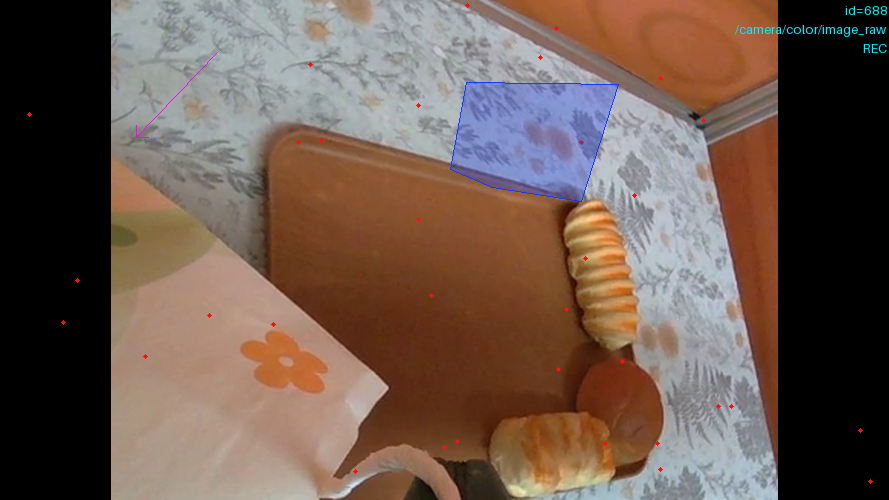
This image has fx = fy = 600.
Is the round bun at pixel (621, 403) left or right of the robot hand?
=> Right.
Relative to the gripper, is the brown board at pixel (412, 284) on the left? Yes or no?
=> Yes.
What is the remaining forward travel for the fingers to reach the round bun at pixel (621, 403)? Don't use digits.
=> Thirty-four centimetres.
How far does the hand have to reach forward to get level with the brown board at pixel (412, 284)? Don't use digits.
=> Thirty-three centimetres.
